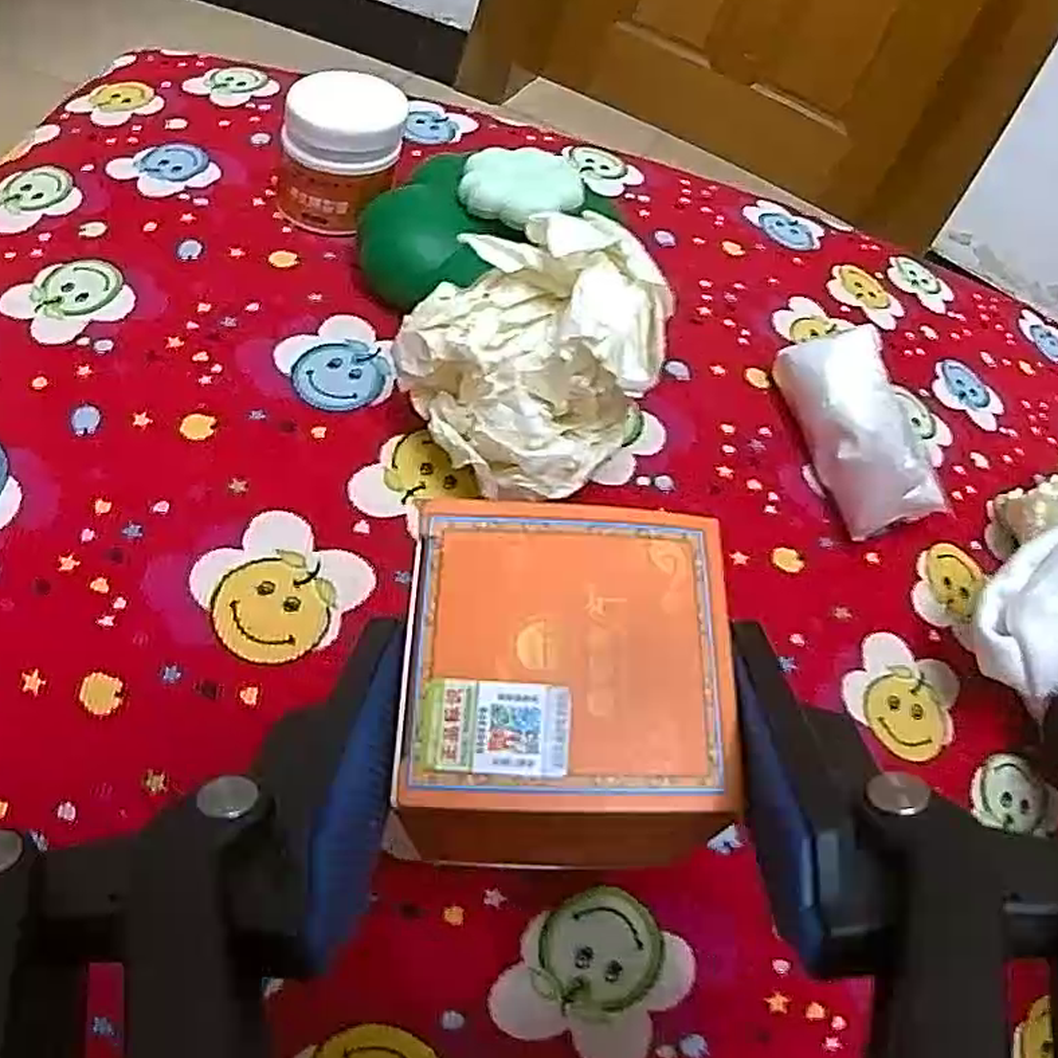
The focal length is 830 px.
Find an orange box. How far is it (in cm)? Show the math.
Pixel: (565, 724)
Endpoints: (406, 681), (734, 690)
Span in pixels = sqrt((734 - 406)^2 + (690 - 681)^2) = 328 px
True span ≈ 4.2 cm
Distance from the camera = focal length * true span / span in pixels = 830 * 4.2 / 328 = 10.6 cm
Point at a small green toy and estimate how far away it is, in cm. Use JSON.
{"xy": [416, 227], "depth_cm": 23.5}
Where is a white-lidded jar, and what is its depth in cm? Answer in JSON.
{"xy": [341, 136], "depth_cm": 23.2}
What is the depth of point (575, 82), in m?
1.678
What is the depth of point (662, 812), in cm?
9.4
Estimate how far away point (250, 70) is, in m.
0.317
